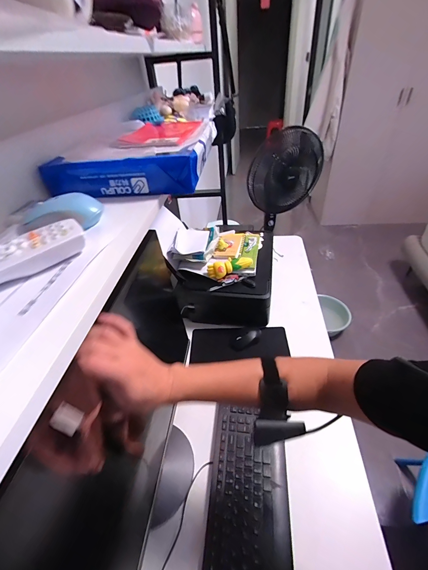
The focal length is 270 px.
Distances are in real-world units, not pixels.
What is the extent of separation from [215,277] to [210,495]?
51.3 cm

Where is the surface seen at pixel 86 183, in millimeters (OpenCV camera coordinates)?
(-177, -141, 368)

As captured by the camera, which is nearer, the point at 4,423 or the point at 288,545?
the point at 4,423

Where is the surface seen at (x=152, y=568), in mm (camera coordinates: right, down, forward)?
(-104, 484, 453)

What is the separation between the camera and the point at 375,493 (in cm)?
103.5

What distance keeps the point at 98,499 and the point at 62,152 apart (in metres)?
0.617

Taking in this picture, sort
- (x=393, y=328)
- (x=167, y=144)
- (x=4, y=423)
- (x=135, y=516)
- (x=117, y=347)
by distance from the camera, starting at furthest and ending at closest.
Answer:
1. (x=393, y=328)
2. (x=135, y=516)
3. (x=167, y=144)
4. (x=117, y=347)
5. (x=4, y=423)

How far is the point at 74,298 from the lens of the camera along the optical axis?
0.724 feet

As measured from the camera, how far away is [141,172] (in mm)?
356

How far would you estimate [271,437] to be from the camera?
344 mm

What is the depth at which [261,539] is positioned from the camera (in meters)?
0.467

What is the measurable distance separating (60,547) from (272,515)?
36.3 centimetres

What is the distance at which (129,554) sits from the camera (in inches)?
18.24

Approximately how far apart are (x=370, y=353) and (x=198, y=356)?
4.131 feet

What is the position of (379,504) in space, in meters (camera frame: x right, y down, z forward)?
(0.640, 0.847, 1.026)

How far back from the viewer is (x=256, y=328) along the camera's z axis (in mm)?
847

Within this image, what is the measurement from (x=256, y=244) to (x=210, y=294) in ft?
0.857

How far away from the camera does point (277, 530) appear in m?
0.480

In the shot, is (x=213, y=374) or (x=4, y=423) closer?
(x=4, y=423)

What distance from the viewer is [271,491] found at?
51.8cm

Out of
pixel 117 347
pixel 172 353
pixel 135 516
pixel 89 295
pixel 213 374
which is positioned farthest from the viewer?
pixel 172 353

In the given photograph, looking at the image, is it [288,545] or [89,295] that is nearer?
[89,295]

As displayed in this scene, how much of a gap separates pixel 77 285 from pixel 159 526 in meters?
0.524
